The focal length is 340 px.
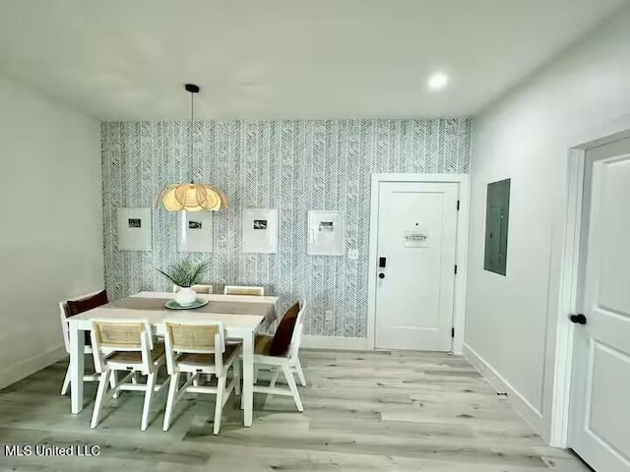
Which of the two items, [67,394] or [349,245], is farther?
[349,245]

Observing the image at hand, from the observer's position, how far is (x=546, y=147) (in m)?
2.38

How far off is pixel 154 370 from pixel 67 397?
101 centimetres

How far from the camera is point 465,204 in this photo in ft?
12.4

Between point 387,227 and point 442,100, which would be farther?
point 387,227

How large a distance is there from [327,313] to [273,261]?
2.89 feet

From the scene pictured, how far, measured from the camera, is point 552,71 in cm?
233

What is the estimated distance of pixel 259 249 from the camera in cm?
395

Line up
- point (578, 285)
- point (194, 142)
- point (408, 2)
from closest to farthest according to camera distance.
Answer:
point (408, 2), point (578, 285), point (194, 142)

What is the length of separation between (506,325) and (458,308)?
3.16ft

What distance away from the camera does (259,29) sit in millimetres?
2039

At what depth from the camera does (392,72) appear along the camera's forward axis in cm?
256

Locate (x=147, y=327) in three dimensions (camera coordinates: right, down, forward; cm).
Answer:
(-116, 64, 233)

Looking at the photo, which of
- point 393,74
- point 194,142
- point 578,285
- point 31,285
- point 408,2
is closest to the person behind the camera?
point 408,2

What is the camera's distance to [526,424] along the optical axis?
2.50m

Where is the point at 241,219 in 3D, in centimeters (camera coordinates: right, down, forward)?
(-86, -19, 396)

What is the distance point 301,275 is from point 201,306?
1.30 m

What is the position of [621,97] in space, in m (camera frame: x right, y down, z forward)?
(1.59, -0.72, 1.75)

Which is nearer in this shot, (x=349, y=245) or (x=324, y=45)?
(x=324, y=45)

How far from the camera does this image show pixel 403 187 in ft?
12.6

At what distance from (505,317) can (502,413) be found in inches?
29.9

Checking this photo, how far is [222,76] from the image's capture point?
2691mm

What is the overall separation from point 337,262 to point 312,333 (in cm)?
91
